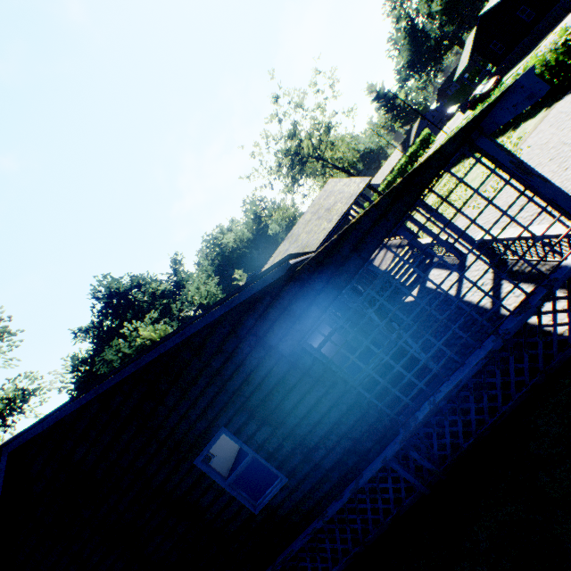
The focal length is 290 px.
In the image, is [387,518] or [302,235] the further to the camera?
[302,235]

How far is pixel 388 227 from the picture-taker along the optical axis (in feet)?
13.5

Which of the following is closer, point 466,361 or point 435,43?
point 466,361

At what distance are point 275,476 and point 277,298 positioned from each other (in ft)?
23.5

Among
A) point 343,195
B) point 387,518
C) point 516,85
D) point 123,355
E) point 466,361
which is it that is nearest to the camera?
point 516,85

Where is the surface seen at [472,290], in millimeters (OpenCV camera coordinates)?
(5437, 143, 8305)

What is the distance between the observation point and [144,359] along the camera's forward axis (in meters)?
4.91

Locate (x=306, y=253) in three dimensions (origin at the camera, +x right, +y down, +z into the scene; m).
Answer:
(0.61, -0.92, 8.31)

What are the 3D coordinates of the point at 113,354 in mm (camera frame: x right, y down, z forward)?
(-23047, 9279, 38312)

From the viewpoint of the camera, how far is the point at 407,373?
4.92m

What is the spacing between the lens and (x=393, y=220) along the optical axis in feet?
13.5

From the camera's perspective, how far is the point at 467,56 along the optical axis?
39188mm

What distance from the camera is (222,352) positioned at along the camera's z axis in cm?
527

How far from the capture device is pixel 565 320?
5027 millimetres

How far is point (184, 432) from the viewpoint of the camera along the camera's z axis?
5578 mm

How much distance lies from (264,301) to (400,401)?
3341mm

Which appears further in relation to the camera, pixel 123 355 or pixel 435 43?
pixel 435 43

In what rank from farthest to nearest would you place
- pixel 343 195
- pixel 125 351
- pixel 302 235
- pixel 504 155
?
pixel 125 351 > pixel 302 235 > pixel 343 195 > pixel 504 155

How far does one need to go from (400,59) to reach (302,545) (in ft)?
343

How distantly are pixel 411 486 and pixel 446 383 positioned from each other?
7.58ft

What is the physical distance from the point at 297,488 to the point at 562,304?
19.8 feet

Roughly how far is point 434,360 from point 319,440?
4.16 m

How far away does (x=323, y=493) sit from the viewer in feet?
17.5
